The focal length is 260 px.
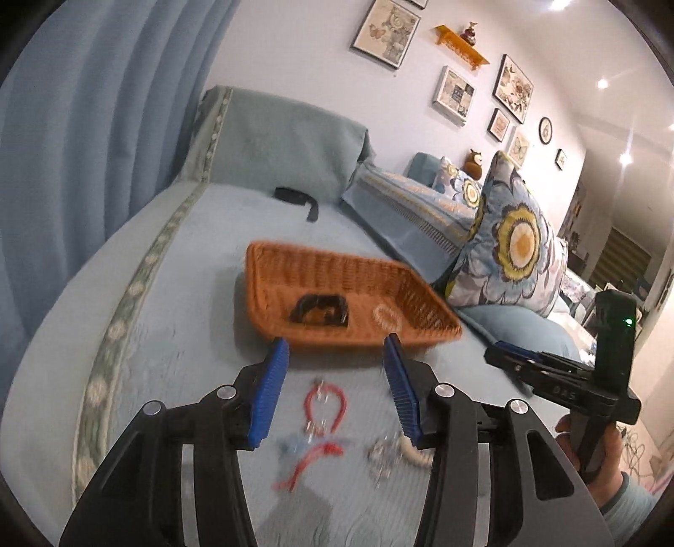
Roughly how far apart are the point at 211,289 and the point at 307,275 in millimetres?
149

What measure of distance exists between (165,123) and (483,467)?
1.052m

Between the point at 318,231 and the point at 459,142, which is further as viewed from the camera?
the point at 459,142

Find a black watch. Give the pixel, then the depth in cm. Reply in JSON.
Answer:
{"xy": [320, 309], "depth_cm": 32.1}

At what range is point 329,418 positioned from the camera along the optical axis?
22.8 centimetres

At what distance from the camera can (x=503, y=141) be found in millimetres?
1533

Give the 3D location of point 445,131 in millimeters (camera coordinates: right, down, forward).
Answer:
(709, -957, 1381)

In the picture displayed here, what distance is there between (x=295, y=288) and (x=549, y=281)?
0.729 m

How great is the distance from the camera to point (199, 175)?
0.913 meters

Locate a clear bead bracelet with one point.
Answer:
(386,316)

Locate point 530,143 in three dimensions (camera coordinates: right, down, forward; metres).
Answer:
(1.738, -1.207, 1.599)

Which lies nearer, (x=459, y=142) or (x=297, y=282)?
(x=297, y=282)

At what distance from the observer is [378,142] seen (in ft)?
4.323

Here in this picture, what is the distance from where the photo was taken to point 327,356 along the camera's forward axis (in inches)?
11.95

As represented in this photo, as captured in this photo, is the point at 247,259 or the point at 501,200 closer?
the point at 247,259

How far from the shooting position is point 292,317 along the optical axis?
11.92 inches

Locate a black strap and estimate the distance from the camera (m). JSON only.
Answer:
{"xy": [297, 198], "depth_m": 1.022}

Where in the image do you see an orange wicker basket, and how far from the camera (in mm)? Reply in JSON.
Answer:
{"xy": [270, 295], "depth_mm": 358}

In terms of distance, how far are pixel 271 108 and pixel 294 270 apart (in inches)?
37.15

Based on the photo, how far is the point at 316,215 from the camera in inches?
35.10

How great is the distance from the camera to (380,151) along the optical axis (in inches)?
53.33

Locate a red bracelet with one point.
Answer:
(324, 406)
